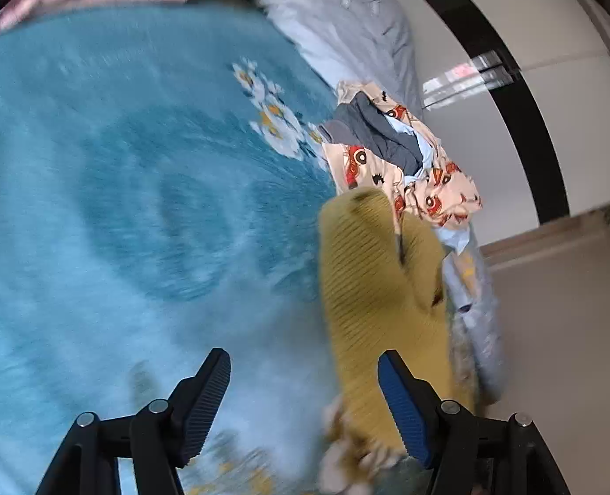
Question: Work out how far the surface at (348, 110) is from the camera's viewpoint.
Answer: 43.6 cm

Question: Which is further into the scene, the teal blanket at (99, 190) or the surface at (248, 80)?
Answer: The surface at (248, 80)

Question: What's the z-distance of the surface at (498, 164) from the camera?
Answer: 133.5 cm

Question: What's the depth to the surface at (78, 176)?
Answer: 12.5 cm

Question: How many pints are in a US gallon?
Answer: 8 pints

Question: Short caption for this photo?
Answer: Clothes on a blue floral blanket

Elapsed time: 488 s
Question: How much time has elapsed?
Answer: The elapsed time is 488 seconds.

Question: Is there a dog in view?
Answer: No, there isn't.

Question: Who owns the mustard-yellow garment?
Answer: Can't tell from the photo.

